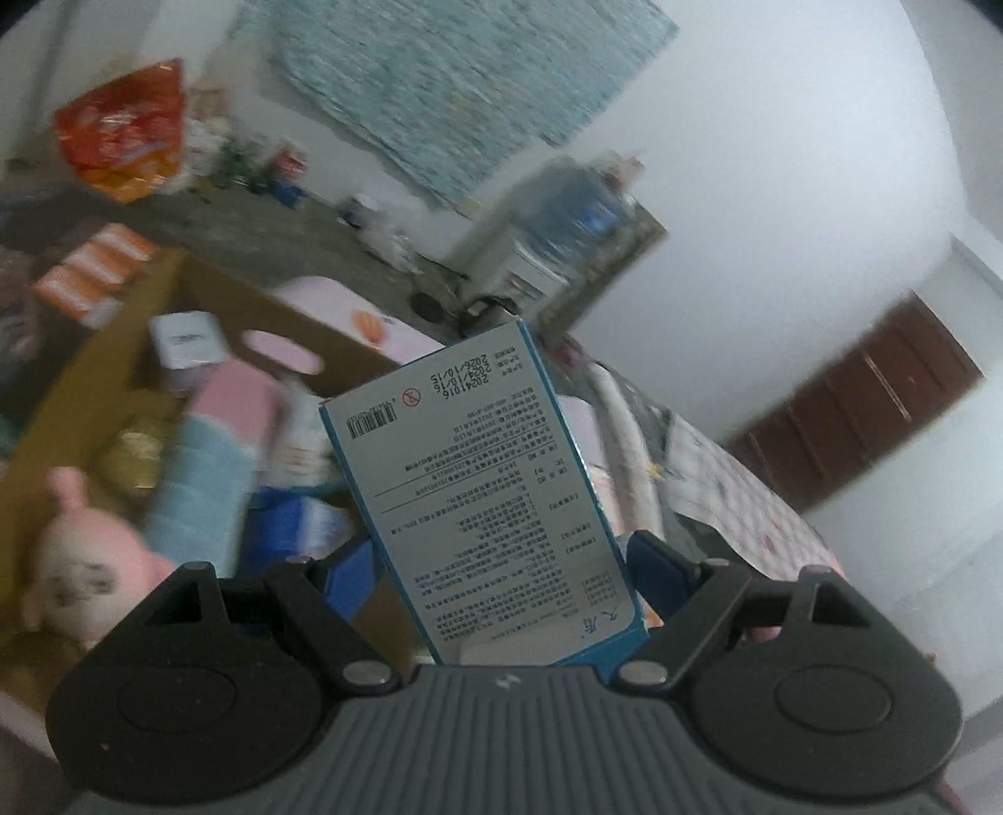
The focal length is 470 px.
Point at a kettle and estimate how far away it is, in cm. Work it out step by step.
Location: (486, 312)
Opposite edges: (458, 322), (515, 302)
Size in pixels = √((515 − 458)² + (322 − 302)²) = 60 px
True size ≈ 22.4 cm
Depth = focal length × true size ÷ size in pixels = 470 × 22.4 ÷ 60 = 175.5 cm
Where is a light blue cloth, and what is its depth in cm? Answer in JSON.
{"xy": [451, 86], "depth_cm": 132.6}
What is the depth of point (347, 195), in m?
1.593
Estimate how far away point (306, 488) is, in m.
0.379
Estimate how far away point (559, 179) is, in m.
1.651
